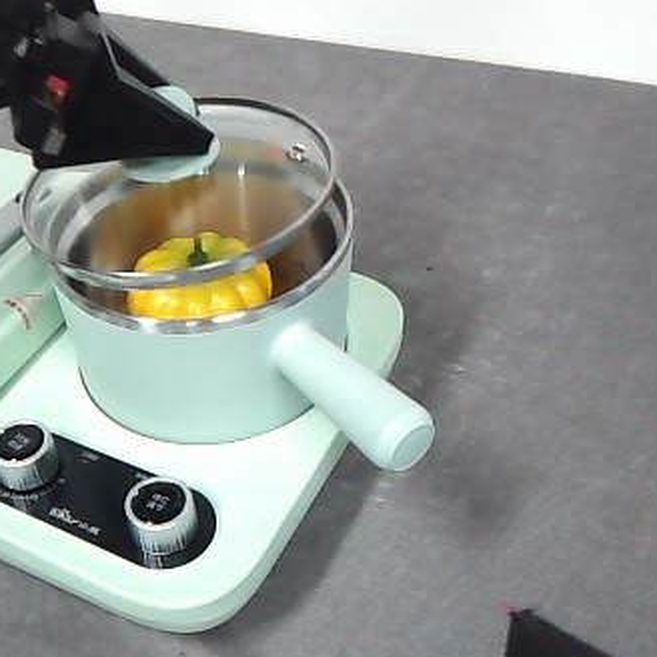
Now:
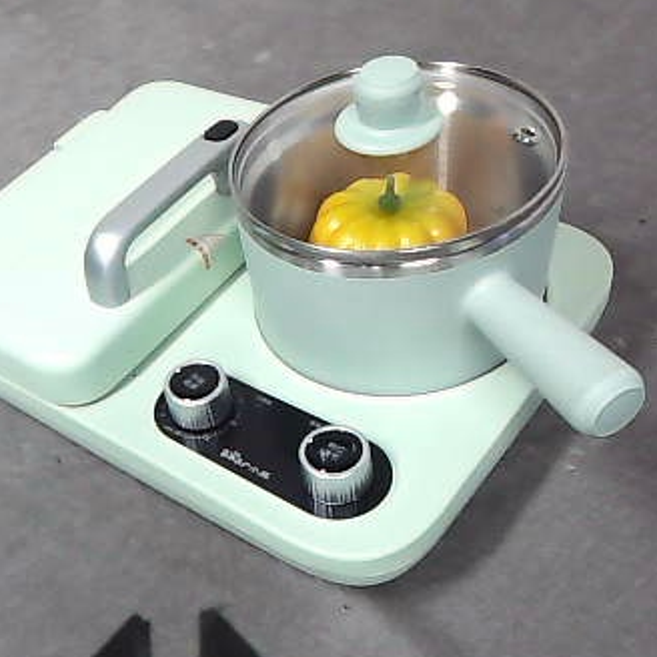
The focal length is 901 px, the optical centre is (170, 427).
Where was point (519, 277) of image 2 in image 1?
[320, 327]
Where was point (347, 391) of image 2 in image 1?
[170, 442]
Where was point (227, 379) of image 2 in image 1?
[52, 437]
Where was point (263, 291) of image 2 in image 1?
[84, 349]
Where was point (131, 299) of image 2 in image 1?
out of view
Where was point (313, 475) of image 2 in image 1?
[140, 528]
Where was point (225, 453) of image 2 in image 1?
[54, 512]
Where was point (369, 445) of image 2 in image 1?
[192, 494]
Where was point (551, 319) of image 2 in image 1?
[350, 365]
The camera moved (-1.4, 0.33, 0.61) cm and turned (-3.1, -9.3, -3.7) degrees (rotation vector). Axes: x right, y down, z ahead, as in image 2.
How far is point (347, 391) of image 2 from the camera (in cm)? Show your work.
Same point in image 1: (170, 442)
Lens distortion: small
Corrected for the turn = (170, 442) rotated by (3.1, 9.3, 3.7) degrees = (318, 398)
Shift in x = 318 - 347 = -29 px
Pixels from centre = 318 - 170 = 148 px
Depth = (focal length * move right - pixels from centre * move ahead) / shift = (901 * (-1.4) - 148 * 0.61) / (-29) = (-1261.4 - 90.28) / (-29) = -1351.68 / (-29) = 46.6 cm
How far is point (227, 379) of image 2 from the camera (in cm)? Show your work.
Same point in image 1: (52, 437)
Lens distortion: small
Corrected for the turn = (52, 437) rotated by (3.1, 9.3, 3.7) degrees = (200, 385)
Shift in x = 200 - 227 = -27 px
Pixels from centre = 200 - 170 = 30 px
Depth = (focal length * move right - pixels from centre * move ahead) / shift = (901 * (-1.4) - 30 * 0.61) / (-27) = (-1261.4 - 18.3) / (-27) = -1279.7 / (-27) = 47.4 cm
